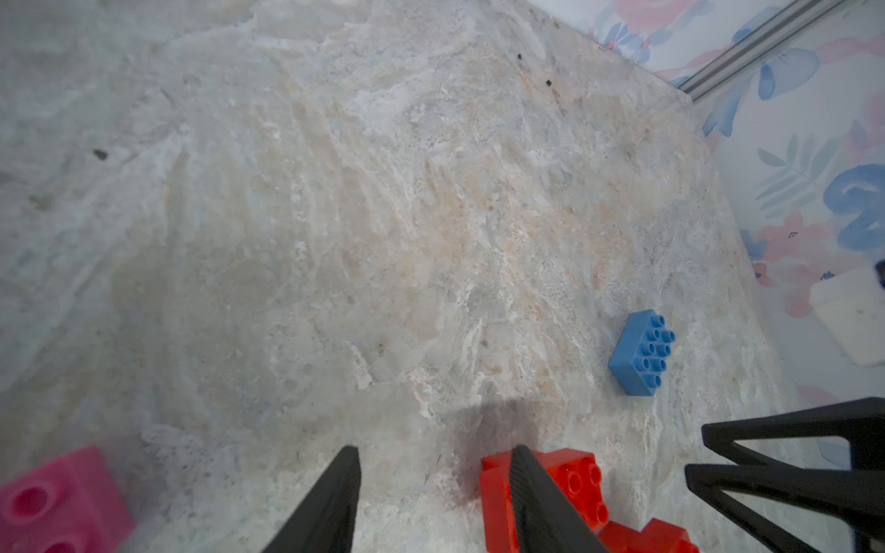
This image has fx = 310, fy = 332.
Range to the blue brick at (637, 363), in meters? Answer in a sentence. The blue brick at (637, 363) appears at a camera distance of 0.235 meters.
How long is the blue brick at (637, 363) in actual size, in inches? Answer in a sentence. In the real world, the longest dimension of the blue brick at (637, 363) is about 2.7 inches.
